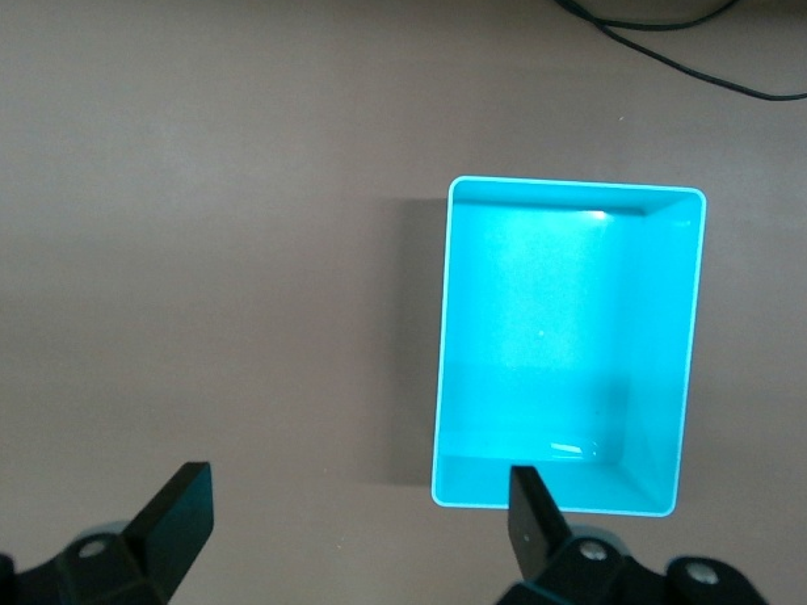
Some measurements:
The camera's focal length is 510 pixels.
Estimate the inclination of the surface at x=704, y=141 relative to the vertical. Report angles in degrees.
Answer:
approx. 90 deg
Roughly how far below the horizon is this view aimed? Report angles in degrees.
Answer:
approx. 84 deg
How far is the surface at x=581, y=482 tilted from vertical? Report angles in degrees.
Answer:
approx. 3 deg
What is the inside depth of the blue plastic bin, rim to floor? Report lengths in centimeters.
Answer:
approx. 11 centimeters
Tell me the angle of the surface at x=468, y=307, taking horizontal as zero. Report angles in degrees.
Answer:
approx. 0 deg
